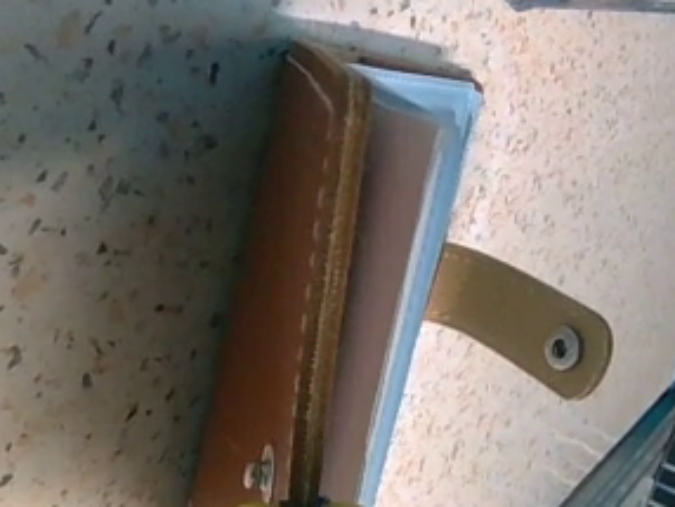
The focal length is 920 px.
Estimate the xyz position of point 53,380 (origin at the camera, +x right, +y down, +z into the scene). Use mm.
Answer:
(-44, 19, 139)

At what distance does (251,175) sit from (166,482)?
0.06 metres

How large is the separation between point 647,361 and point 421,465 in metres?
0.31

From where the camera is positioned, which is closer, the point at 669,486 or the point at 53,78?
the point at 53,78

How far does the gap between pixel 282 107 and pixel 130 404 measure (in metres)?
0.06

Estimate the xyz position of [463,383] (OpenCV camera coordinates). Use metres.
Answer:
(0.040, 0.041, 0.296)

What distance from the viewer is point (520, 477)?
0.40 metres

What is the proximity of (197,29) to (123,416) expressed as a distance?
67mm

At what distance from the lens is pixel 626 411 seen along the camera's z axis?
55.4cm

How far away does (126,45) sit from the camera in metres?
0.13

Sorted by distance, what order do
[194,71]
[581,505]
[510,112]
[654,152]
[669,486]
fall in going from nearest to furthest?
1. [194,71]
2. [510,112]
3. [654,152]
4. [581,505]
5. [669,486]

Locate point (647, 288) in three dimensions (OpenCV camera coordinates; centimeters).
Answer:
(15.9, 1.8, 48.1)

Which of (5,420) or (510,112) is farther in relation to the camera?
(510,112)

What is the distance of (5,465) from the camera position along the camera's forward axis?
0.14 metres

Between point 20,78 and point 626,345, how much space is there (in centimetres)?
42.5

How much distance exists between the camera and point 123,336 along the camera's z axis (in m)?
0.15

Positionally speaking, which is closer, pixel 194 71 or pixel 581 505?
pixel 194 71

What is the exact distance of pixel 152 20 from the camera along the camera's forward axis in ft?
0.42

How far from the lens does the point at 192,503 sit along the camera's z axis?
0.18 metres

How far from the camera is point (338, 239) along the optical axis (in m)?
0.09

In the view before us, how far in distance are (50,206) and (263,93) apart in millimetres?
46

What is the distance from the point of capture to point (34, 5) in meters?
0.11

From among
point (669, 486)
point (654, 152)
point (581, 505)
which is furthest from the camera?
point (669, 486)
